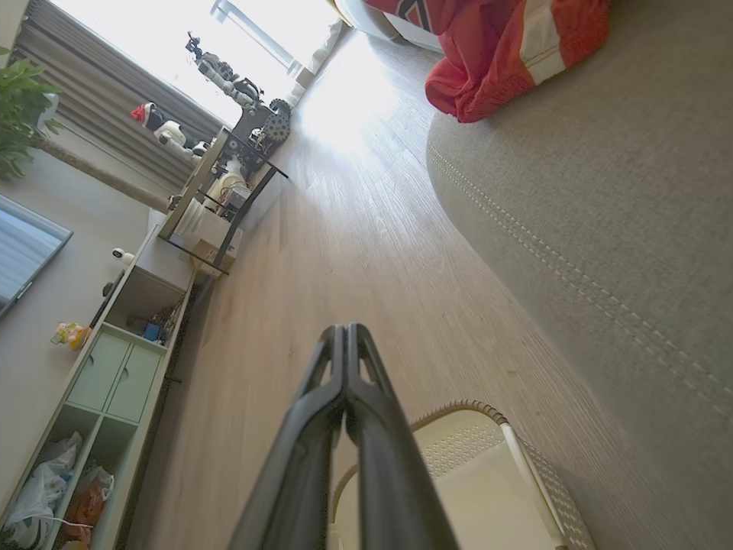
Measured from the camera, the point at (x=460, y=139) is 36 cm away.
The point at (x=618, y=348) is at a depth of 19 cm.
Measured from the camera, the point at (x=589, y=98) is 23 cm away.
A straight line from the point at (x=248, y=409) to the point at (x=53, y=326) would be 195 cm long.
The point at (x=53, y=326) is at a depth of 227 cm.
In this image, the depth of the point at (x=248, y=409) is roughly 122 cm.
